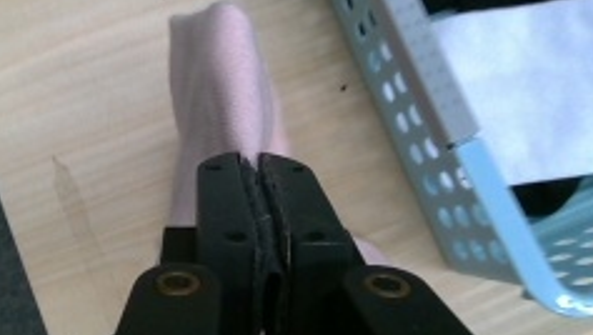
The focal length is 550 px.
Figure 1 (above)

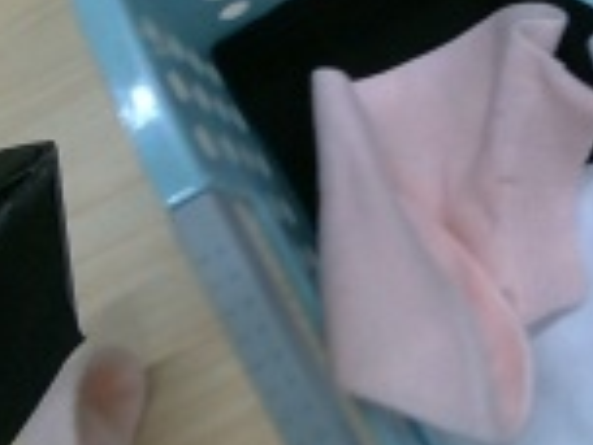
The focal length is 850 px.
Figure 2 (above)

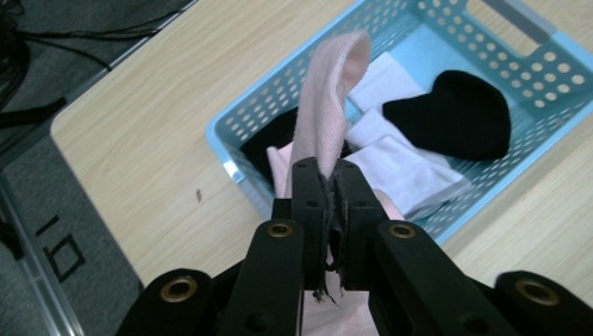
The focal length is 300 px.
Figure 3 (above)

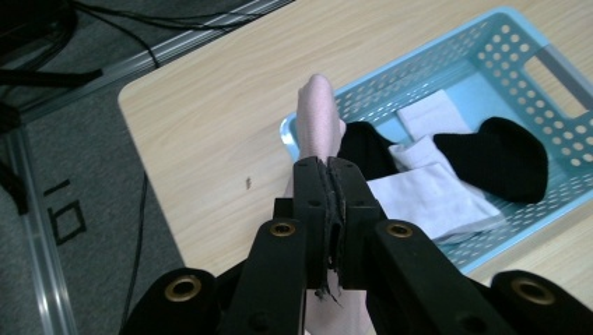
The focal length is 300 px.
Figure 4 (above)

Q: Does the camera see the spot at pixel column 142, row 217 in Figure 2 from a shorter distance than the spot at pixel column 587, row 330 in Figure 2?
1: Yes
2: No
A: 2
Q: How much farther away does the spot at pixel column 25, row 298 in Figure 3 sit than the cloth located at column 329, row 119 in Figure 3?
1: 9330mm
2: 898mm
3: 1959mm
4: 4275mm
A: 2
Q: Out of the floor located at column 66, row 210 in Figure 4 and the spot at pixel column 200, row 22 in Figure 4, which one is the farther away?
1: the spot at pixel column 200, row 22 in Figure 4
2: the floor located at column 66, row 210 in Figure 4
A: 1
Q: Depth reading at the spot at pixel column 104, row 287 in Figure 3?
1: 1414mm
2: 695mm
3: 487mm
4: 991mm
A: 4
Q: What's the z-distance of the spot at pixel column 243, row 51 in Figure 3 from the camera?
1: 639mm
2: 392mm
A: 2
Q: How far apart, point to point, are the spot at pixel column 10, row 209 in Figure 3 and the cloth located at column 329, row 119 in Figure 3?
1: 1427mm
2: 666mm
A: 1
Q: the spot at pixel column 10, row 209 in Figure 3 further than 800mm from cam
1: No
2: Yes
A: 2
